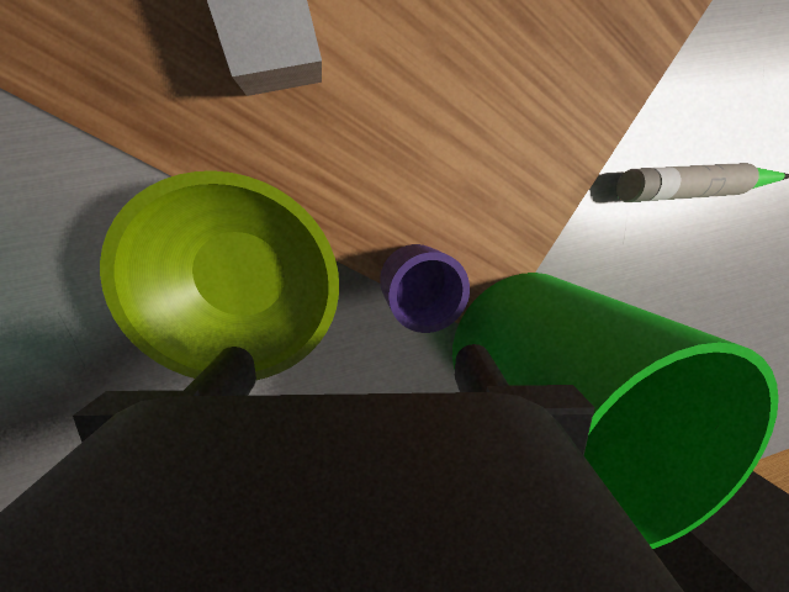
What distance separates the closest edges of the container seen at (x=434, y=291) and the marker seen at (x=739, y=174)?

9.5 cm

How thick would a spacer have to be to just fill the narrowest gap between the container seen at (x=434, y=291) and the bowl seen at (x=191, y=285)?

2.0 cm

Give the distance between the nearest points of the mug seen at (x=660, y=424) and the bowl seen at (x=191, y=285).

6.6 cm

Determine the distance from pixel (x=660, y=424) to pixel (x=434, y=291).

11.3 cm

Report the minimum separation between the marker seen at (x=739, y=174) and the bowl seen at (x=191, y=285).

14.6 cm

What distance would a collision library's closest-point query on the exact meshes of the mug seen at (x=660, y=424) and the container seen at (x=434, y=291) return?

1.6 cm

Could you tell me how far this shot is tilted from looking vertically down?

21 degrees

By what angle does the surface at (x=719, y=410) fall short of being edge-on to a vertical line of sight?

0 degrees

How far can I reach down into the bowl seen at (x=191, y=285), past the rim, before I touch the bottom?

1.8 cm

